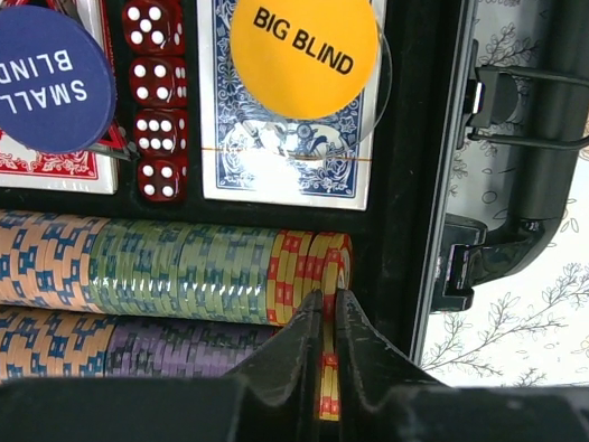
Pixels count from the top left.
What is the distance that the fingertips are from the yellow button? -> The yellow button lies roughly 8.9 cm from the fingertips.
